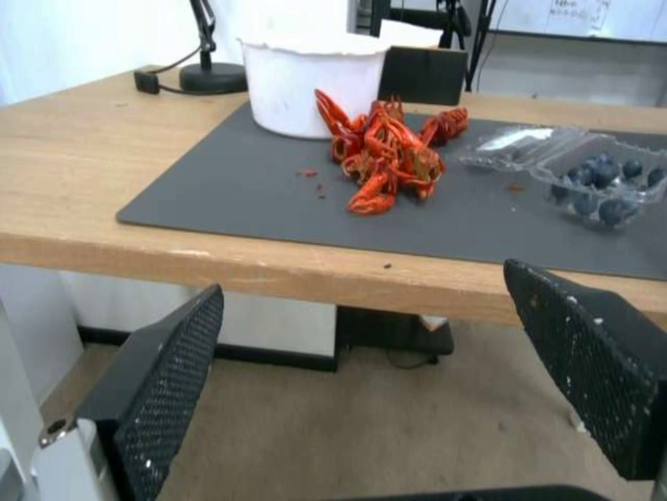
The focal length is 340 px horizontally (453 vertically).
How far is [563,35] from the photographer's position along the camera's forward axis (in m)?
2.403

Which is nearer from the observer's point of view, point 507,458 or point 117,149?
point 117,149

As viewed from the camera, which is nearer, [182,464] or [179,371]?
[179,371]

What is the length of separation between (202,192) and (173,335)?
265 millimetres

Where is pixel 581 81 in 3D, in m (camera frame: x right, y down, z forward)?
(2.029, -1.062, 2.745)

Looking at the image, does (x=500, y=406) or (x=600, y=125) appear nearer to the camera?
(x=600, y=125)

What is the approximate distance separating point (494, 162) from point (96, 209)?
401mm

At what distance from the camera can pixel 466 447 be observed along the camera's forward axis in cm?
102.3

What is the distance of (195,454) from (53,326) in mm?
581

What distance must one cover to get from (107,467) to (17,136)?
526 millimetres

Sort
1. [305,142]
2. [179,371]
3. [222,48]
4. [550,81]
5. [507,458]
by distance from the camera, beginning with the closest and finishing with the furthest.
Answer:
1. [179,371]
2. [305,142]
3. [222,48]
4. [507,458]
5. [550,81]

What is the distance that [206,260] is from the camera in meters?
0.259

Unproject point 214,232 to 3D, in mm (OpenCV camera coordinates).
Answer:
(-97, -14, 282)

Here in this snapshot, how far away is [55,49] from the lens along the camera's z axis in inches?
33.67

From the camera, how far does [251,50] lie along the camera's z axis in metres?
0.440

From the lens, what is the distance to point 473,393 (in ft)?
3.827

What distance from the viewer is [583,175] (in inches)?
14.70

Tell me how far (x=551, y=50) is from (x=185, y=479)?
3.215 metres

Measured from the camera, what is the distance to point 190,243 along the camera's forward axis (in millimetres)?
269

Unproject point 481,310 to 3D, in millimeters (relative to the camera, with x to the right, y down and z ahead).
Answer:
(109, 30, 248)

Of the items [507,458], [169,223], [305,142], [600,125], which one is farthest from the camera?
[507,458]

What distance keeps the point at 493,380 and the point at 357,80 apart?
1.075 metres

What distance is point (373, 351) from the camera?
1.276 meters
